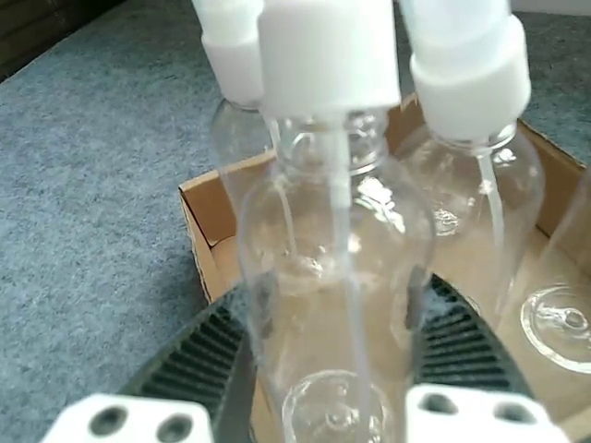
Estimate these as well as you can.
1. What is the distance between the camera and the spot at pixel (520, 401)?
0.077 m
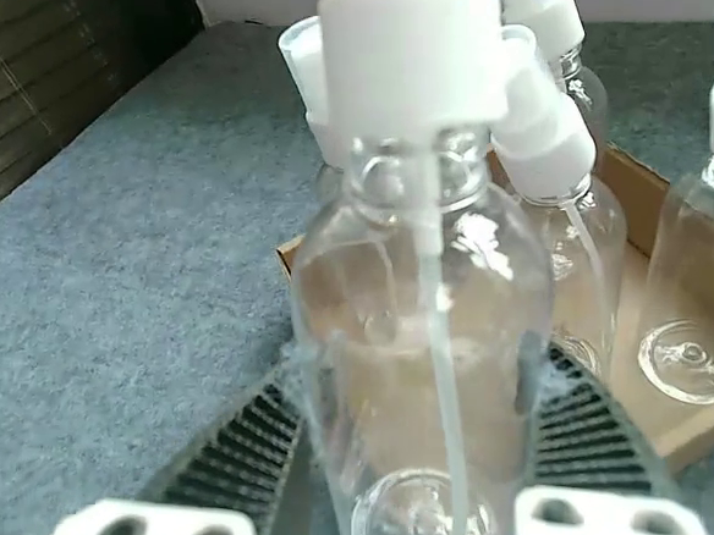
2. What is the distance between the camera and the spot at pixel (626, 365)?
0.221 m
